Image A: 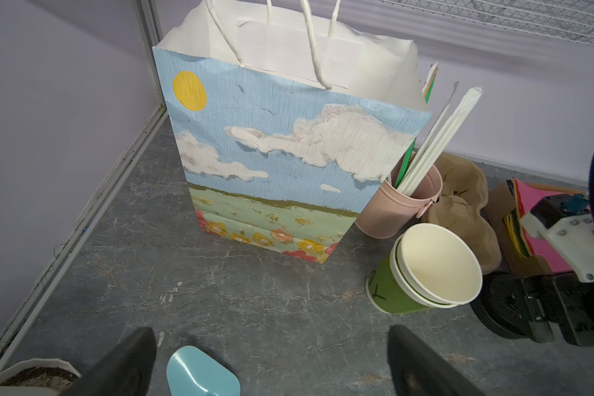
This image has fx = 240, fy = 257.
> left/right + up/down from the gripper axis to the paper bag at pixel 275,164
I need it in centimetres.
right: 1.2 centimeters / up: 1.9 centimeters
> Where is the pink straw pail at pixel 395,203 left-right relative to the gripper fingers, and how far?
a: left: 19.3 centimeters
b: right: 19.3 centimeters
b
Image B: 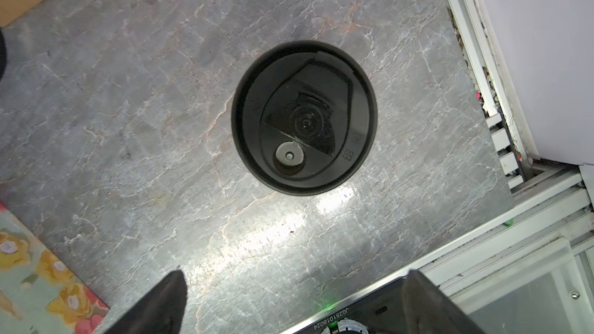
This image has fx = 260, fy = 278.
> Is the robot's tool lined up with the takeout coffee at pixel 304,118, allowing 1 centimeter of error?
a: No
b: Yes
a
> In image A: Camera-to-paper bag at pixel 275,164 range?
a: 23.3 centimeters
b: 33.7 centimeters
a
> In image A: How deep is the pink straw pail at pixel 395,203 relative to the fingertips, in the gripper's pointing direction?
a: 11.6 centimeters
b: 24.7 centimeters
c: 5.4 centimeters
b
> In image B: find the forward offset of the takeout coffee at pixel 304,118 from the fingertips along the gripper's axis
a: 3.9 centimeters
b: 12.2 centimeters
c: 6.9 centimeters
c
